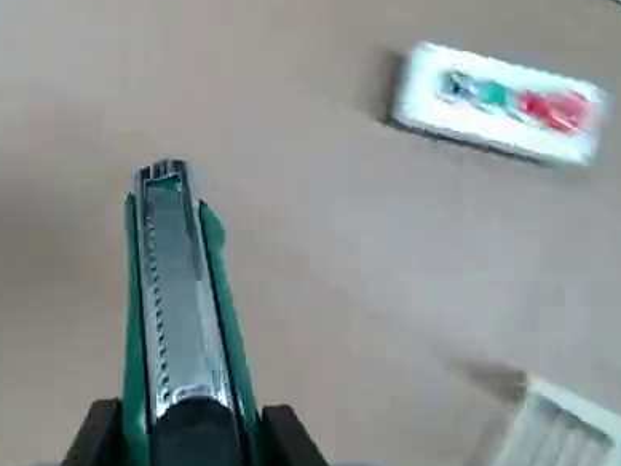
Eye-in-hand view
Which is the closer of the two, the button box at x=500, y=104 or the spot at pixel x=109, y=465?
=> spot at pixel x=109, y=465
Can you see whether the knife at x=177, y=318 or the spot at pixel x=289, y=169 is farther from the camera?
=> spot at pixel x=289, y=169
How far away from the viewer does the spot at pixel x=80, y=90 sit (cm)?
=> 58.6
